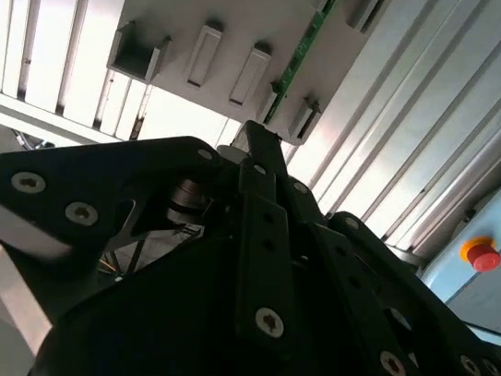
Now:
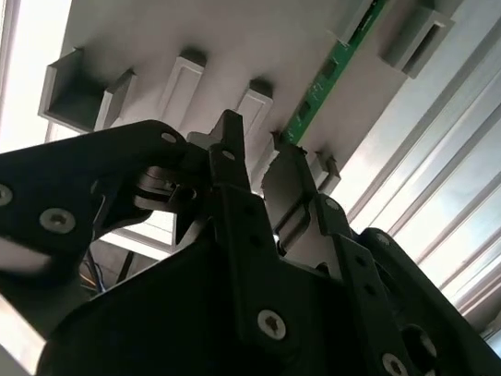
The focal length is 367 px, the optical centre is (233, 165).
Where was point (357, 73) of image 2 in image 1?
[331, 36]
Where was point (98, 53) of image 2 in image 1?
[146, 24]
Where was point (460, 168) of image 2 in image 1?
[414, 110]
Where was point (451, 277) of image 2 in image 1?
[415, 204]
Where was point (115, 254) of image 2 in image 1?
hidden
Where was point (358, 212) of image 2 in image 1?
[339, 148]
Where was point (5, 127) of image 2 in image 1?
[73, 84]
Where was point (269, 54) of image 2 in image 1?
[268, 22]
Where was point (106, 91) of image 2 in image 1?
[155, 48]
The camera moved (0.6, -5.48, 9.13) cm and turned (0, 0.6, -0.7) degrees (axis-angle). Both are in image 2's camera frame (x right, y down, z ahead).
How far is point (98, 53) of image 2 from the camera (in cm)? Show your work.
Match in image 1: (146, 24)
Lens distortion: small
Corrected for the turn = (146, 24) rotated by (0, -0.6, 0.7) degrees = (144, 23)
Shift in x = 144 - 98 = 46 px
Pixels from centre = 144 - 233 = -89 px
Depth = (focal length * move right - pixels from centre * move ahead) / shift = (367 * 0.6 - (-89) * 9.13) / 46 = (220.2 - (-812.57)) / 46 = 1032.77 / 46 = 22.5 cm
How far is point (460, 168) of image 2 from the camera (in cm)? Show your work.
Match in image 1: (414, 110)
Lens distortion: small
Corrected for the turn = (414, 110) rotated by (0, -0.6, 0.7) degrees = (410, 112)
Shift in y = 112 - 168 = -56 px
Pixels from centre = 112 - 165 = -53 px
Depth = (focal length * move down - pixels from centre * move ahead) / shift = (367 * (-5.48) - (-53) * 9.13) / (-56) = (-2011.16 - (-483.89)) / (-56) = -1527.27 / (-56) = 27.3 cm
